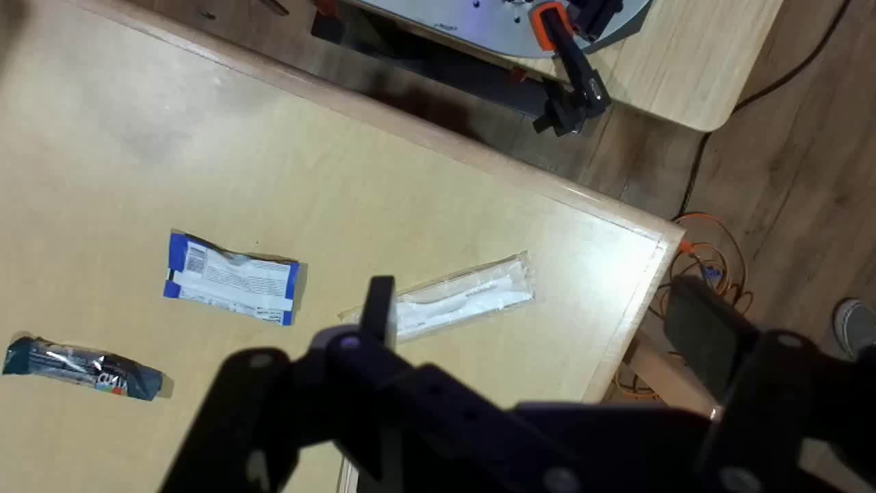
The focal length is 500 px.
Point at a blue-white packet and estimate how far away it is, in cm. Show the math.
Pixel: (241, 283)
Edge pixels: (168, 263), (293, 294)
Apparent size = √((293 − 168)² + (294 − 263)²) = 129 px
Physical size ≈ 13.5 cm
Distance = focal length × physical size ÷ apparent size = 500 × 13.5 ÷ 129 = 52.3 cm
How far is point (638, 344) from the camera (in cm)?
55.7
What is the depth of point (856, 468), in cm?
11.1
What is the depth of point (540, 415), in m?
0.095
